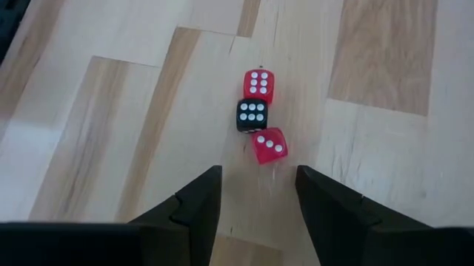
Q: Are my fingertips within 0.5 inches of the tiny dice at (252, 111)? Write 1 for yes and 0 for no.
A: 0
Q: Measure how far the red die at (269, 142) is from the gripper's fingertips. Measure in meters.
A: 0.016 meters
